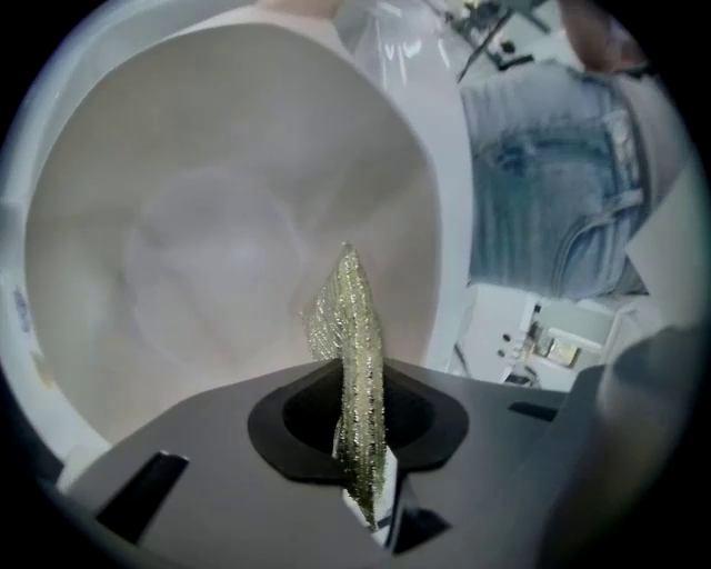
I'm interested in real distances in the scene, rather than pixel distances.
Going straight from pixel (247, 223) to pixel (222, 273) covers 4.9 cm.
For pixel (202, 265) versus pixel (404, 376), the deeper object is pixel (202, 265).
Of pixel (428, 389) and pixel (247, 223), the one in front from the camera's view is pixel (428, 389).
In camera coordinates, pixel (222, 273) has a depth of 12.4 cm.
